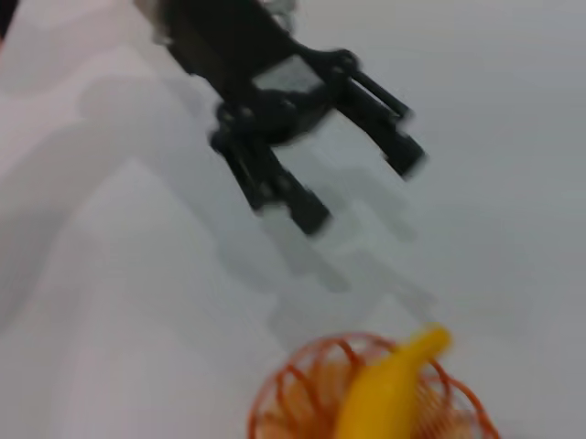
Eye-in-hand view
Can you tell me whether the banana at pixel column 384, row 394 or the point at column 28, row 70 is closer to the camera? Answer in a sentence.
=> Between the banana at pixel column 384, row 394 and the point at column 28, row 70, the lens is nearest to the banana at pixel column 384, row 394.
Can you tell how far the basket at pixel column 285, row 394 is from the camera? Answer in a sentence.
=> The camera sees the basket at pixel column 285, row 394 at a depth of 11.2 inches.
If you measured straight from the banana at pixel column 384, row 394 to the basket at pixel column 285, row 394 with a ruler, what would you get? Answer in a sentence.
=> The direct distance between the banana at pixel column 384, row 394 and the basket at pixel column 285, row 394 works out to 2.1 inches.
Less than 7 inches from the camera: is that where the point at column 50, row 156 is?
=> No.
